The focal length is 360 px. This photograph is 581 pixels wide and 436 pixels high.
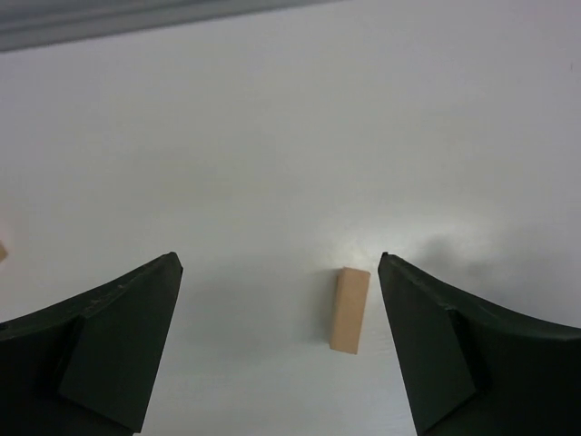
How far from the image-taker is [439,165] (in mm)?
413

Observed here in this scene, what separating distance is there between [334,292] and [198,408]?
0.20 m

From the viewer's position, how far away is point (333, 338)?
1.077ft

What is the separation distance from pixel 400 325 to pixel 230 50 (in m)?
0.43

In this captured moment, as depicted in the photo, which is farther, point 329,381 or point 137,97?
point 137,97

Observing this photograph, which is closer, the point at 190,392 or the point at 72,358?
the point at 72,358

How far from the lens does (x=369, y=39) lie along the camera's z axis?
44.0 centimetres

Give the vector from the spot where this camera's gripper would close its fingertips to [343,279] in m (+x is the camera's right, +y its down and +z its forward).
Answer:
(0.053, 0.039, 0.185)

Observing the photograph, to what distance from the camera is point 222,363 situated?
39.4 centimetres

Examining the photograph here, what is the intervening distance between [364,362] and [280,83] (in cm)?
34.2

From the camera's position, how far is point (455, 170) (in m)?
0.41

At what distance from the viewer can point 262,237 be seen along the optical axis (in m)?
0.41

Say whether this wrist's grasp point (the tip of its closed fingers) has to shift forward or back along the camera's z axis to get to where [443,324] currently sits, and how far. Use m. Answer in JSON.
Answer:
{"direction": "back", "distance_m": 0.063}

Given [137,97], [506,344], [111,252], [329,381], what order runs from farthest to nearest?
[137,97], [111,252], [329,381], [506,344]

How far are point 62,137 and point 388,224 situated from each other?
1.372 feet

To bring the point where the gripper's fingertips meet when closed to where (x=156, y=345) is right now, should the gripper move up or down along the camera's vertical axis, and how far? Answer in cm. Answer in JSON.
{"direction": "down", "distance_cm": 2.6}

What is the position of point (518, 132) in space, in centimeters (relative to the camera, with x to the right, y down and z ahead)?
(26.4, -10.1, 41.3)

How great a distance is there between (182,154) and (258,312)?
0.689ft

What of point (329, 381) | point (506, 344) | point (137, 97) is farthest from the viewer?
point (137, 97)

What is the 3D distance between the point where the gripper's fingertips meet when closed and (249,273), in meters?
0.27

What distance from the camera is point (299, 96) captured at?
435 millimetres

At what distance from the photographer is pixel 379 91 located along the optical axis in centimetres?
43.0

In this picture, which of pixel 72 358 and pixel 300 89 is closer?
pixel 72 358

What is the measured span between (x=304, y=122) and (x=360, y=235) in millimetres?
152

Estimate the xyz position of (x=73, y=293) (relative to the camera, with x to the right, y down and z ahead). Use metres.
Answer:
(-0.260, 0.089, 0.415)

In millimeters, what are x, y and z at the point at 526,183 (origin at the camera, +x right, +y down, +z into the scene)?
(267, -41, 405)

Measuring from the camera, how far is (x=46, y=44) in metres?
0.46
